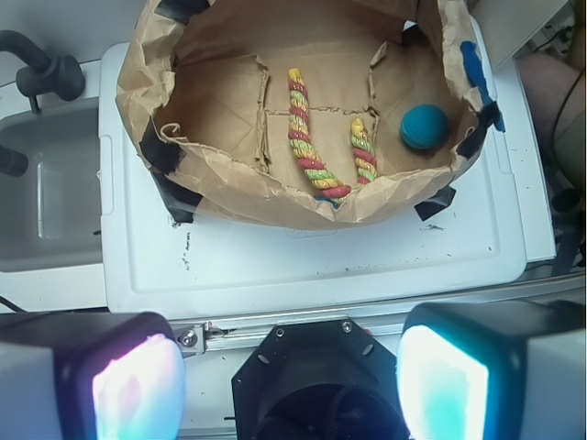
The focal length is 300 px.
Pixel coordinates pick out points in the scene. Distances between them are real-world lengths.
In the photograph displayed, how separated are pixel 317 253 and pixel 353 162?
0.308 ft

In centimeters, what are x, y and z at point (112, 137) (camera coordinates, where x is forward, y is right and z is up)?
(31.2, -17.6, 9.3)

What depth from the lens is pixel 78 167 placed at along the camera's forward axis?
381 mm

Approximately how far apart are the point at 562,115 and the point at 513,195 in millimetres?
345

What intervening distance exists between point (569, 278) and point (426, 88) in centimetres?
24.5

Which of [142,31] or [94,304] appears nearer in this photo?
[142,31]

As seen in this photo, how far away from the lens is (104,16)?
287 millimetres

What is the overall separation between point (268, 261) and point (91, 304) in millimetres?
191

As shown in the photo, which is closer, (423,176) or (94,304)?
(423,176)

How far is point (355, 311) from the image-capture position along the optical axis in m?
0.283

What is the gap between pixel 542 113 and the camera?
19.04 inches

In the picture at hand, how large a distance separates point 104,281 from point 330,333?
0.228m

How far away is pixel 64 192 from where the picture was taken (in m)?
0.380

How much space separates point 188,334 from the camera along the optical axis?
281 mm

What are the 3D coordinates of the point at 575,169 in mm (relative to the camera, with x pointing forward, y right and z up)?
(479, 524, 98)

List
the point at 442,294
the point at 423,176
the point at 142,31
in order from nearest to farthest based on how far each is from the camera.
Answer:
the point at 423,176, the point at 142,31, the point at 442,294

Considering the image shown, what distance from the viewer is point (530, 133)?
297 mm

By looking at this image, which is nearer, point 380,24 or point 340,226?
point 340,226

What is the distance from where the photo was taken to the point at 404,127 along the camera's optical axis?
0.275 meters

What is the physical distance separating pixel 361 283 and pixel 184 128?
0.233 meters

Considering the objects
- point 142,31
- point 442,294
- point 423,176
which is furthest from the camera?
point 442,294

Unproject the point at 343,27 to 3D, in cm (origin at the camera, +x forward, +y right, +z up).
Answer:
(30.0, 6.6, 20.3)

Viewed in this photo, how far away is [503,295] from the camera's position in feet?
0.924
